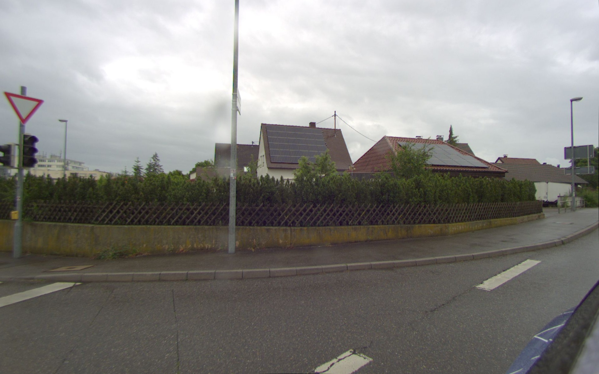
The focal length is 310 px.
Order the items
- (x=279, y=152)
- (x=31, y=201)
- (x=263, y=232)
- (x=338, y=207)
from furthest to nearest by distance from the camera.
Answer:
(x=279, y=152) → (x=31, y=201) → (x=338, y=207) → (x=263, y=232)

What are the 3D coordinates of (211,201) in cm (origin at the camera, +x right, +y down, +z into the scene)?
(-219, 45, 808)

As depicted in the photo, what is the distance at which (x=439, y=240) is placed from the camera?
848 centimetres

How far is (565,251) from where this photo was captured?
291 inches

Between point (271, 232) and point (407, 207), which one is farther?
point (407, 207)

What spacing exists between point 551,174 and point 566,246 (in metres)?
33.8

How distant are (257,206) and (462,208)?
21.6 ft

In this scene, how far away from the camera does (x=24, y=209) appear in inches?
340

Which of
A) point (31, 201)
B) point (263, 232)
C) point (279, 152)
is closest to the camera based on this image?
point (263, 232)

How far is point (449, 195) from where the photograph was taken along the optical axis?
9.83 metres

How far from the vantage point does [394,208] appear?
880cm

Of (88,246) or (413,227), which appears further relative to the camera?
(413,227)

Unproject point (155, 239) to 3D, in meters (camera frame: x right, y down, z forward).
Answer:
(-3.51, 1.36, 7.75)

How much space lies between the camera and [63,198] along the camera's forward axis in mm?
8467

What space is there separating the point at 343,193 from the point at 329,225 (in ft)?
3.12

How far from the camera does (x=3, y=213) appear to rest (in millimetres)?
9143

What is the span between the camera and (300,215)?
8173 mm

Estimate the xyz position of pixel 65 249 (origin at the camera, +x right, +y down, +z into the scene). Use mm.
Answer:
(-5953, 1650, 8011)

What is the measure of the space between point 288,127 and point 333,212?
2641cm

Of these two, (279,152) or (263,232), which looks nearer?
(263,232)

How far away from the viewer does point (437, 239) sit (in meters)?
8.53

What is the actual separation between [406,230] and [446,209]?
1826 mm

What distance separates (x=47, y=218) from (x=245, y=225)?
19.3 ft
